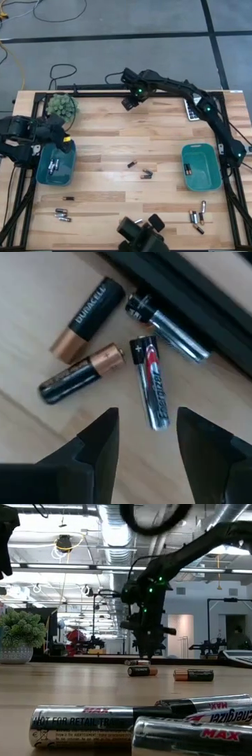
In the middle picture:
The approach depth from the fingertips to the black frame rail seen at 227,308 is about 1.5 cm.
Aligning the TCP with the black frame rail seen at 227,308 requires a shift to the right.
